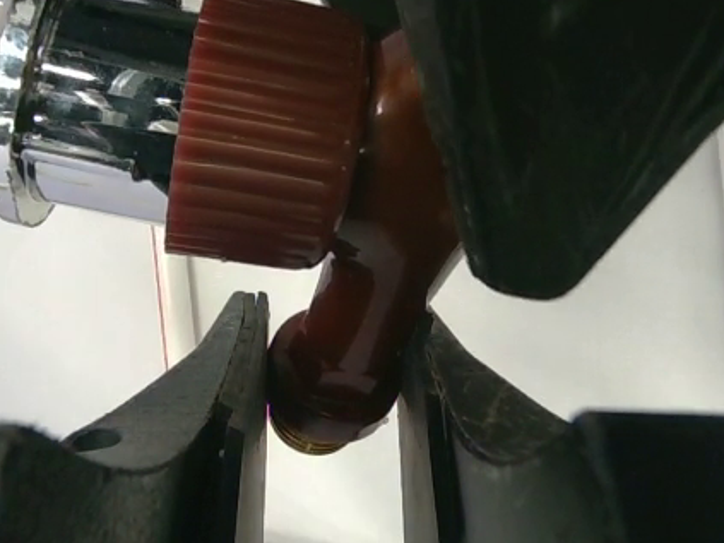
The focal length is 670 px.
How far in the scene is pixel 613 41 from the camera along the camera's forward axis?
61 mm

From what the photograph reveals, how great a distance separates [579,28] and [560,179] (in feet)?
0.056

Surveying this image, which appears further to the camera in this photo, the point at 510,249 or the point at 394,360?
the point at 394,360

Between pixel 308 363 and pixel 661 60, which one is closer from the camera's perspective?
pixel 661 60

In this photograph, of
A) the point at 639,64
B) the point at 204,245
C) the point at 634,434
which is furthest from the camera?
the point at 204,245

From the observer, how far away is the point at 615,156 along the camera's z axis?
71 mm

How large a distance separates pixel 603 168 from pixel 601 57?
0.014m

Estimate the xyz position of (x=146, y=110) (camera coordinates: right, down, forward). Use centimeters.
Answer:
(-2.6, -1.9, 7.9)

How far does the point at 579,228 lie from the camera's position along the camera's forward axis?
0.078 m

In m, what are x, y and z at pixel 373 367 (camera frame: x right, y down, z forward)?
(0.002, 0.014, 0.098)

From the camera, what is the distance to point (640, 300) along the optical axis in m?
0.330

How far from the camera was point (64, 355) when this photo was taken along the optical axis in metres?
0.617

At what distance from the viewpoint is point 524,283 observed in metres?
0.083

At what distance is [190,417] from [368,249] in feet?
0.110

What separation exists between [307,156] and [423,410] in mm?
34

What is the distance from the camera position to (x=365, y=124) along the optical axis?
8.4cm

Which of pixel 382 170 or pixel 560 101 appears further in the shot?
pixel 382 170

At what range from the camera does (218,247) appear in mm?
88

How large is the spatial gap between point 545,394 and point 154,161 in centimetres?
31.6

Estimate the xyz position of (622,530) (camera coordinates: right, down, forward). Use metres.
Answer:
(0.012, 0.012, 0.032)

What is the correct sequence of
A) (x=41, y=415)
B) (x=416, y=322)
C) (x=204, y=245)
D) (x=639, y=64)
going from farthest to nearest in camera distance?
(x=41, y=415)
(x=416, y=322)
(x=204, y=245)
(x=639, y=64)

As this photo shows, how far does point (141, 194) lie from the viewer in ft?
0.279

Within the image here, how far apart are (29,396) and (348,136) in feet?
2.211
